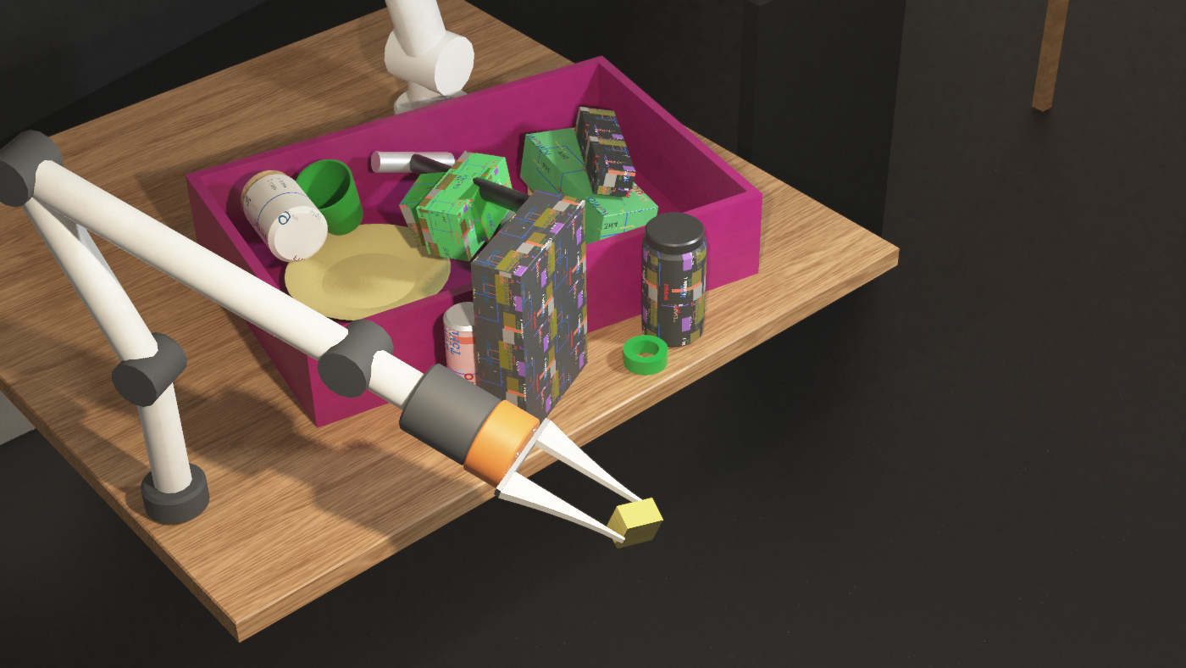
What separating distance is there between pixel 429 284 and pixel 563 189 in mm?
215

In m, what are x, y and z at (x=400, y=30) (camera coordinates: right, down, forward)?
(-0.261, -0.411, 2.443)

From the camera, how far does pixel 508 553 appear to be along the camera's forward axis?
10.450ft

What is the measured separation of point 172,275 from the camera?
5.667ft

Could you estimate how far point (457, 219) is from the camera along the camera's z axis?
2175mm

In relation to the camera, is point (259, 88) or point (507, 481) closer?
point (507, 481)

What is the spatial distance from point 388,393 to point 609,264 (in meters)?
0.50

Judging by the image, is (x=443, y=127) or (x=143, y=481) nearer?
(x=143, y=481)

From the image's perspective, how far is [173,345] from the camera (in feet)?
6.04

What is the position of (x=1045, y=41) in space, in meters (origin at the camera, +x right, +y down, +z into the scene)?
(1.068, -0.690, 4.253)

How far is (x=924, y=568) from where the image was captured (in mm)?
3144

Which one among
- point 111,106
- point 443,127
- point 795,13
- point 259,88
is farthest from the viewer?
point 111,106

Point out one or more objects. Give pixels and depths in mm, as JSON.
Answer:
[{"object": "cup", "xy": [333, 194], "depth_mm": 2332}]

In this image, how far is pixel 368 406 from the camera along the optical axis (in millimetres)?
2075

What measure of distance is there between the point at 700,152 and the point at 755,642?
1047mm

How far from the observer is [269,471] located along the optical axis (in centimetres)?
199.6

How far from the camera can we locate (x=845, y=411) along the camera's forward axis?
3.48 m

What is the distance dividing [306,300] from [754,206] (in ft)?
1.84
